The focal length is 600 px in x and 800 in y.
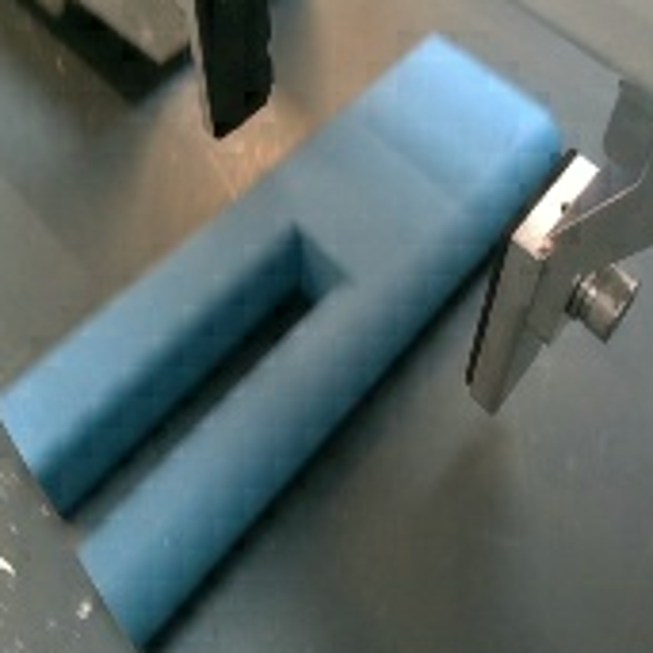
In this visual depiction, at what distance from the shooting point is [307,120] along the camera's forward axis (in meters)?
0.20

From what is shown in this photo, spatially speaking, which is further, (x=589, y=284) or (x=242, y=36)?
(x=242, y=36)

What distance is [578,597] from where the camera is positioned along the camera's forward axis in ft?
0.42

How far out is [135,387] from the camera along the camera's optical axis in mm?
133

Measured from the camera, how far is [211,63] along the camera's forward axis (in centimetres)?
14.9

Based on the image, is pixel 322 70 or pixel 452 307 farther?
pixel 322 70

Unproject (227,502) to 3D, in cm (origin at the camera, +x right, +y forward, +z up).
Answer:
(-2.0, 12.1, -2.7)

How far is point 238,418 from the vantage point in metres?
0.13

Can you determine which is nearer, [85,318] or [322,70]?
[85,318]

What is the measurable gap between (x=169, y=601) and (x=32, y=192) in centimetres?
11.8

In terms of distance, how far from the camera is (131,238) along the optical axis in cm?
17.7

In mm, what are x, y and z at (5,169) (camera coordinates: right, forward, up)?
(-103, 191, 38)

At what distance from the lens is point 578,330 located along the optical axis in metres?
0.16

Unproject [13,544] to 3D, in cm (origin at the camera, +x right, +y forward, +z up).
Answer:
(-7.1, 13.3, -3.7)

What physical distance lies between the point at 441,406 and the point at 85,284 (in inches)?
4.01

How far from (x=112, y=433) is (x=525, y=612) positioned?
0.10 metres

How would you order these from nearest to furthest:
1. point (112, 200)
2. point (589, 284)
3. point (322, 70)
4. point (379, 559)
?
point (589, 284)
point (379, 559)
point (112, 200)
point (322, 70)

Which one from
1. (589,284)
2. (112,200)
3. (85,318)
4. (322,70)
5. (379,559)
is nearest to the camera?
(589,284)

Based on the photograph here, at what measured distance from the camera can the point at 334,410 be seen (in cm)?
13.5

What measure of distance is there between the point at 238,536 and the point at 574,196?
3.32 inches

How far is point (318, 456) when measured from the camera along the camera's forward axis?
144 millimetres

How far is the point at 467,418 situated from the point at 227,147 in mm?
103

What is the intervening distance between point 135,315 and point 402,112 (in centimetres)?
8.7
